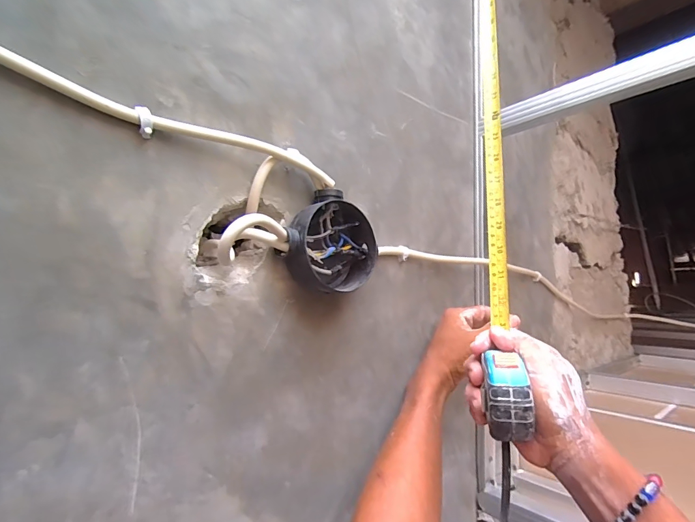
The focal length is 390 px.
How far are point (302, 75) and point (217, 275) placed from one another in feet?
0.691

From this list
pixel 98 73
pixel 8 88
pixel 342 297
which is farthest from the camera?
pixel 342 297

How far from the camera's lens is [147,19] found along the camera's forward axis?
283 mm

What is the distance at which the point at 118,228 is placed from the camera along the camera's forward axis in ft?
0.867

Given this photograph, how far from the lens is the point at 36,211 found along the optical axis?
237 mm

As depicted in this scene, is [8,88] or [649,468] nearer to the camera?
[8,88]

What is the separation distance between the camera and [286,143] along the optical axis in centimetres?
35.7

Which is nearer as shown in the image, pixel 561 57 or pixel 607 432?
pixel 607 432

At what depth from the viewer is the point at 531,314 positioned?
65.6cm

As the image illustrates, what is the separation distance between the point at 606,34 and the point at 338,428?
1.239 metres

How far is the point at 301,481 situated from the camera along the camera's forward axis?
0.352 metres

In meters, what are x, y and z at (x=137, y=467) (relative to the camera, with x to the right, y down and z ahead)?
(-0.145, 0.143, 0.268)

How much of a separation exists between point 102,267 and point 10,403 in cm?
9.2

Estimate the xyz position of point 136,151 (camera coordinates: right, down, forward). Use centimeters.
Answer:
(-15.0, -7.8, 27.5)

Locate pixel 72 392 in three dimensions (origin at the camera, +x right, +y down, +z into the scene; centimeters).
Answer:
(-17.4, 8.3, 24.4)

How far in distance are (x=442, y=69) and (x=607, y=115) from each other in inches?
29.42

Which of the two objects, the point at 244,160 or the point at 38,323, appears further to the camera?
the point at 244,160

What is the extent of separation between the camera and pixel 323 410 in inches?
14.59

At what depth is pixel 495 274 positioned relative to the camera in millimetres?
377

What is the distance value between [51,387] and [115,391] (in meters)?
0.035

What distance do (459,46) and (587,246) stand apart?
0.559 meters

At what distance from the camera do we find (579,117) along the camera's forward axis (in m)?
0.869

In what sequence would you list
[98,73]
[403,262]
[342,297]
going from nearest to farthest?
1. [98,73]
2. [342,297]
3. [403,262]
